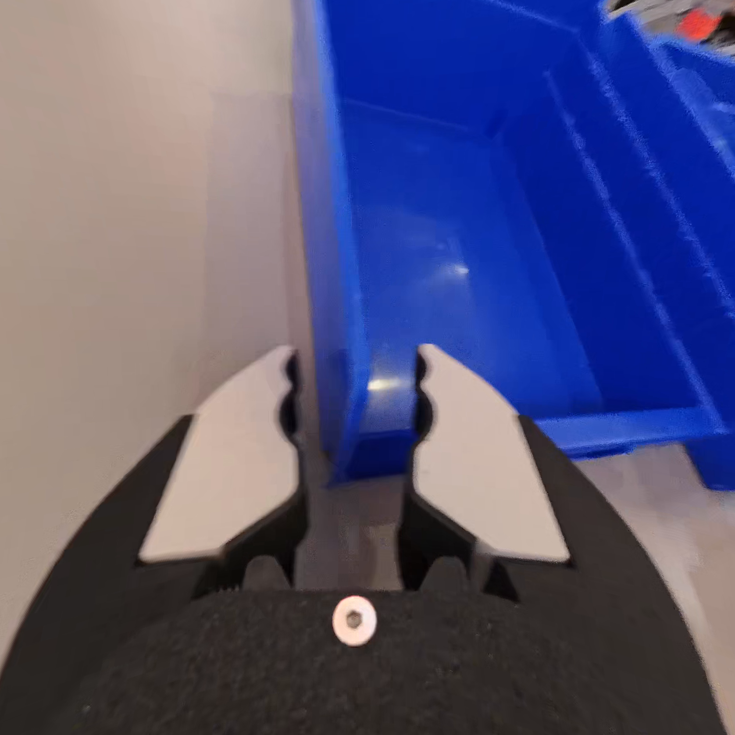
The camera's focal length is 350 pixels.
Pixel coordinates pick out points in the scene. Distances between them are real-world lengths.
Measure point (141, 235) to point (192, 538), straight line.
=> Roughly 7.1 inches.
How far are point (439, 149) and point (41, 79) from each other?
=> Roughly 10.2 inches.
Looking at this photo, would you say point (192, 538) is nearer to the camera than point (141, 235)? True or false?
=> True.
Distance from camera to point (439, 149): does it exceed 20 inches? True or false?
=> False.
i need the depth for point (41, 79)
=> Roughly 8.0 inches.
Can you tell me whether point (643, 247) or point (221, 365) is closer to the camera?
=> Point (221, 365).
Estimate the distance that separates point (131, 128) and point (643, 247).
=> Roughly 12.1 inches.
